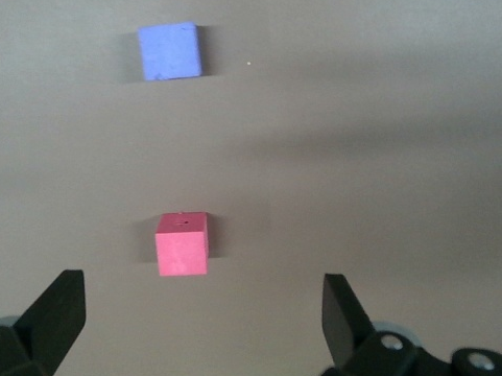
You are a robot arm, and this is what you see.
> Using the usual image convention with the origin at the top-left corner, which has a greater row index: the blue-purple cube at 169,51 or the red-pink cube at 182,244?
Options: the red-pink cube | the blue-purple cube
the red-pink cube
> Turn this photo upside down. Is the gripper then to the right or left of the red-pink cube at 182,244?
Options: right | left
left
